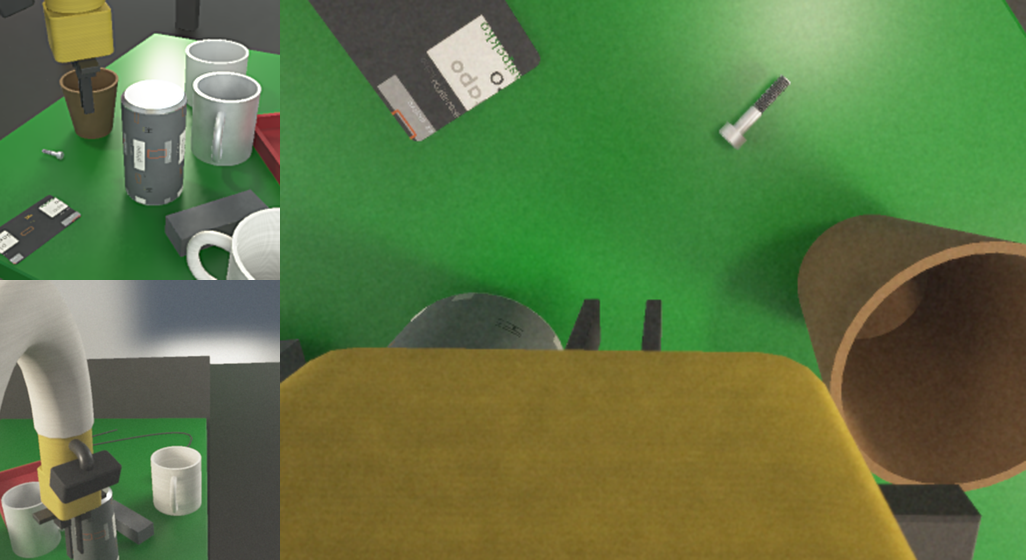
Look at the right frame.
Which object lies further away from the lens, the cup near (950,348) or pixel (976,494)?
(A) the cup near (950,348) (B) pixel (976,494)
B
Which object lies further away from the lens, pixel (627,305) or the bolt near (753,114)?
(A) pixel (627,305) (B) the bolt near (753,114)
A
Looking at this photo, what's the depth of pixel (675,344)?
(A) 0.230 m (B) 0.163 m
A
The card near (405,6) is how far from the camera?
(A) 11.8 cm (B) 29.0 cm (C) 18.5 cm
C
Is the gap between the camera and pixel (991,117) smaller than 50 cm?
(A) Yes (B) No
A
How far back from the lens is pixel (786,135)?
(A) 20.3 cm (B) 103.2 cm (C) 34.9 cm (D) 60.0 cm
A
